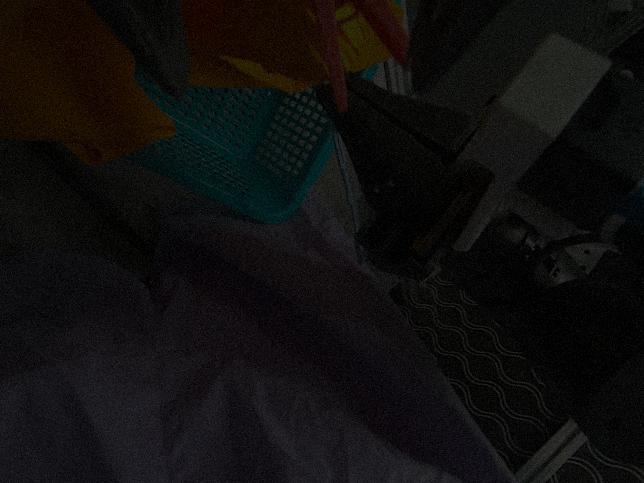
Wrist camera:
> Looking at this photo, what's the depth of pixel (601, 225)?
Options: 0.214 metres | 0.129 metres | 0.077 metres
0.129 metres
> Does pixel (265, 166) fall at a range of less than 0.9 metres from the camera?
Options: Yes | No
Yes
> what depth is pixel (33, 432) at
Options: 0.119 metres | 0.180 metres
0.180 metres
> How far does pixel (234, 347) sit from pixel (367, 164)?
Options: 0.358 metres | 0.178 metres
0.178 metres
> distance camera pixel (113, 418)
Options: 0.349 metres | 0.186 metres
0.186 metres
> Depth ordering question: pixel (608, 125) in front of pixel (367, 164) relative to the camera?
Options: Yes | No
Yes
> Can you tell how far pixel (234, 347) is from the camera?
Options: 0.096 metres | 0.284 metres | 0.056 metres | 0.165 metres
0.284 metres
